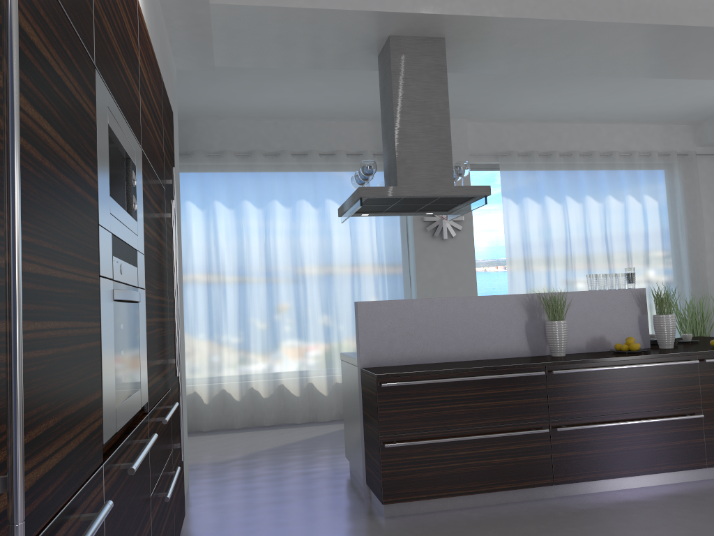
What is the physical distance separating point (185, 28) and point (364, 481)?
329 centimetres

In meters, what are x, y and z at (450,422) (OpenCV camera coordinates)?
(0.57, 0.94, 3.76)

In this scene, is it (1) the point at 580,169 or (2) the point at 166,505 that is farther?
(1) the point at 580,169

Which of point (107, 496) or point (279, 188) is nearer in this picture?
point (107, 496)

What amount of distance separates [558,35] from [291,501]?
3.83 m

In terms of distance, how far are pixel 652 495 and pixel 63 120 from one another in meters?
3.96

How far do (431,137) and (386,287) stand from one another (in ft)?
10.2

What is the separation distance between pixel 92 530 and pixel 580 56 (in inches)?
196

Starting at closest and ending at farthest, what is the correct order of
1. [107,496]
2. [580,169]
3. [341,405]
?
1. [107,496]
2. [341,405]
3. [580,169]

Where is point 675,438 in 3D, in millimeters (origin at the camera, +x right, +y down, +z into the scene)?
(2082, 1115, 4045)

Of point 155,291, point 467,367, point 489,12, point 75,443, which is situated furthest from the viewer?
point 489,12

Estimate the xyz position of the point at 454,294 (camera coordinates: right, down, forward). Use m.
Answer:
(1.16, 0.32, 7.34)

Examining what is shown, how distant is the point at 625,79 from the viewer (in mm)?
6466

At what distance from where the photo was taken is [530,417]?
3865mm

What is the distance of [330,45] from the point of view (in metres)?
4.56

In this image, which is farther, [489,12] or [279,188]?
[279,188]

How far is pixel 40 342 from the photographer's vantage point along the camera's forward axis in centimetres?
106

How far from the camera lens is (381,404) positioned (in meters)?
3.69

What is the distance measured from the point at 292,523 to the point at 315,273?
12.2 feet

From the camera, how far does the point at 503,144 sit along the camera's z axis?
7775mm

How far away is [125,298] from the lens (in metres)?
1.79

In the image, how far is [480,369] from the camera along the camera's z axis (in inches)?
150

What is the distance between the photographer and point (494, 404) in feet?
12.6
